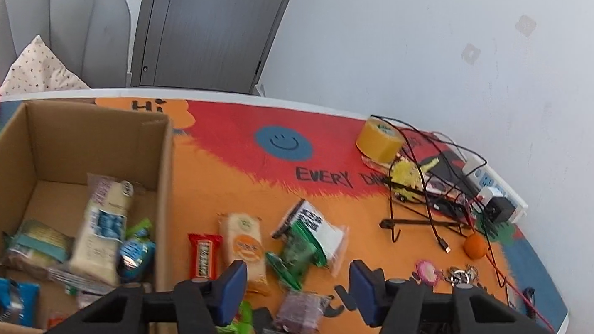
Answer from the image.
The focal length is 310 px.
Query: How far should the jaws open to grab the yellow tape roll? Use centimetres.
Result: 7.5 cm
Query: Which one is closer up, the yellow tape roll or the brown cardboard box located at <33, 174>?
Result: the brown cardboard box
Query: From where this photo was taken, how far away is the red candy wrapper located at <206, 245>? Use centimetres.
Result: 27.1 cm
